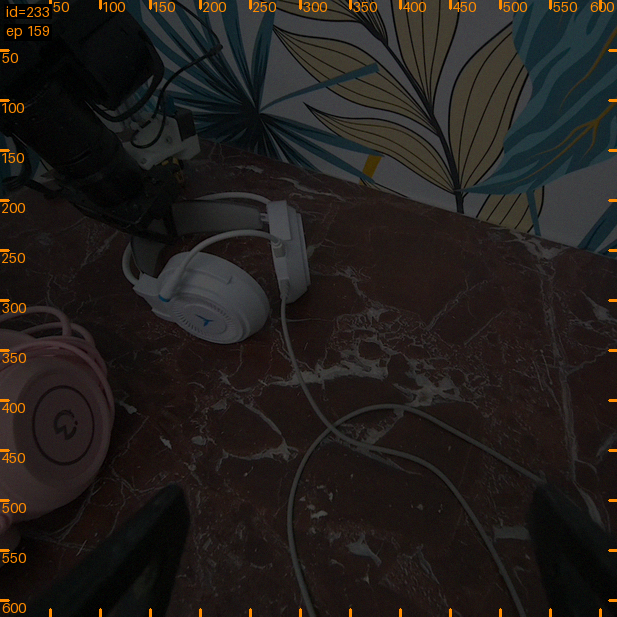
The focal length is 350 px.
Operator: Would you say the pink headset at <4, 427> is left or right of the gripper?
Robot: left
